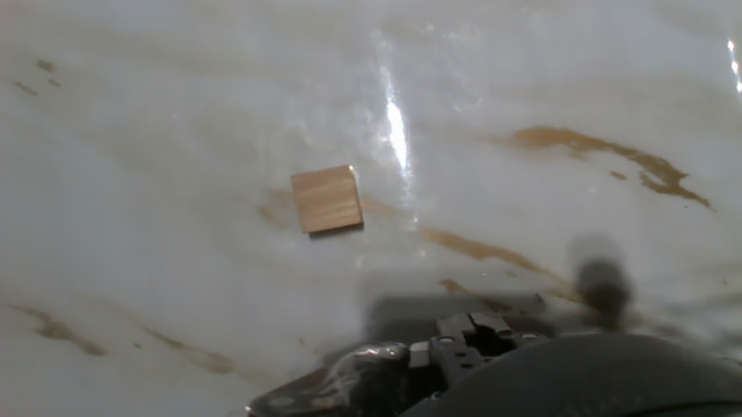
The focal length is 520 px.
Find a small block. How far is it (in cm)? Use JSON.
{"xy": [326, 191], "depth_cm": 25.7}
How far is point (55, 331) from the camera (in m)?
0.288
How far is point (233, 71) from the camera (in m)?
0.287
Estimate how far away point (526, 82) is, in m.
0.285
